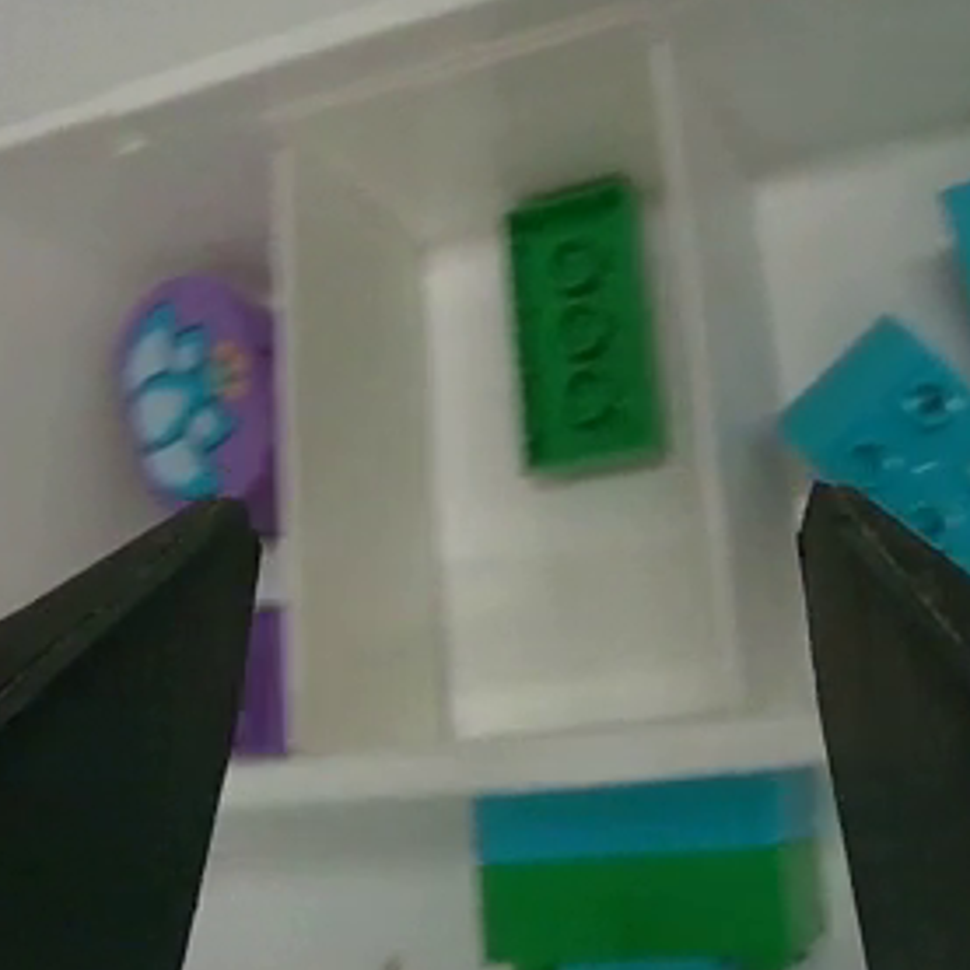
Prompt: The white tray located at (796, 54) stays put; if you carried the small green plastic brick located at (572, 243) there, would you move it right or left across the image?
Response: right

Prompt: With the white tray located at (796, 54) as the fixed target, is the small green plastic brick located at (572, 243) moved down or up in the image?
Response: up

